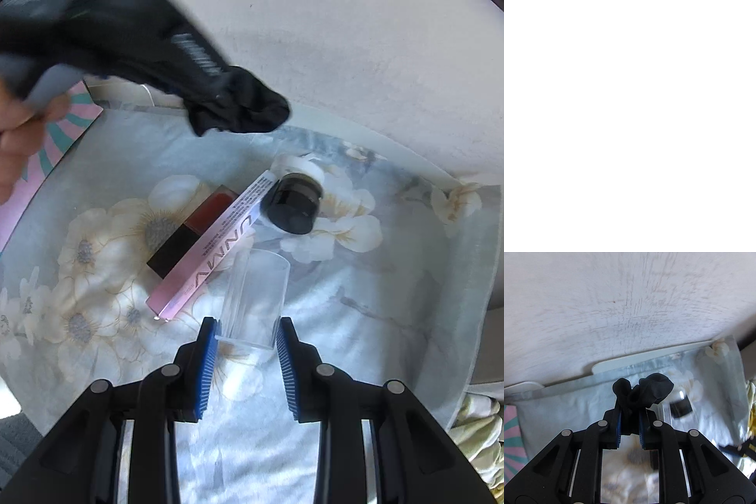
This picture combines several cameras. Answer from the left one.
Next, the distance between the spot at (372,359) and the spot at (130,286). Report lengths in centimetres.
approx. 19.8 cm

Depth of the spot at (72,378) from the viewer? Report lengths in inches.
approx. 5.8 in

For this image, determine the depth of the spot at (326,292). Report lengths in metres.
approx. 0.168 m

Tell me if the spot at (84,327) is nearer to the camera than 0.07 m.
no

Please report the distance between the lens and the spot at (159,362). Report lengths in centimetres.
approx. 15.4 cm

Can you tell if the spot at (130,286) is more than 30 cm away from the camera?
no

